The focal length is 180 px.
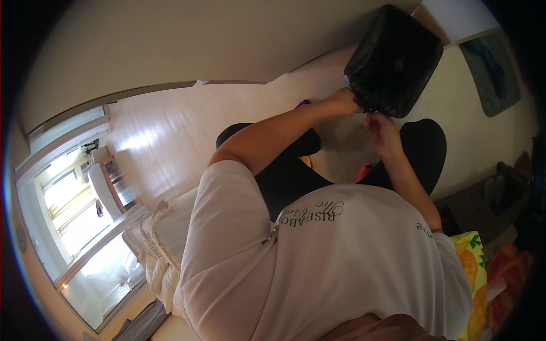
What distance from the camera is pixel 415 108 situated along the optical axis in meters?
0.478

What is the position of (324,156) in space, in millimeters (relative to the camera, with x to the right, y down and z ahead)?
(209, -94, 748)

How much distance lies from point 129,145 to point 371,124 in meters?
2.137

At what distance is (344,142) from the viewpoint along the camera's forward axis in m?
0.687

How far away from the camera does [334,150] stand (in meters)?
0.720

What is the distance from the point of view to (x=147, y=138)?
3.912 feet

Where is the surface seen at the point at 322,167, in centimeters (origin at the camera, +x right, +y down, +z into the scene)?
(20.4, -4.5, 77.6)

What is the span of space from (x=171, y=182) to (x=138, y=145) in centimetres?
56.3

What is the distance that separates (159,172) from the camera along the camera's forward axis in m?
1.363

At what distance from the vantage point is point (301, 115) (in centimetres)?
30.1

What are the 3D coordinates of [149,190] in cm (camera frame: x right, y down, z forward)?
(-144.1, 14.4, 159.8)

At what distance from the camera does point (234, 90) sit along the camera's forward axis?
2.534 feet

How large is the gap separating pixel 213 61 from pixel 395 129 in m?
0.644

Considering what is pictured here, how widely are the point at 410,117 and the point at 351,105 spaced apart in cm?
43.1

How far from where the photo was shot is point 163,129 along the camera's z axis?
1.073m

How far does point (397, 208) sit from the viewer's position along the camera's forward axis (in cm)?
20.0

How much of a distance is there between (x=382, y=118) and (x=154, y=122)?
4.707ft

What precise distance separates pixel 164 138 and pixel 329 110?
1257 millimetres
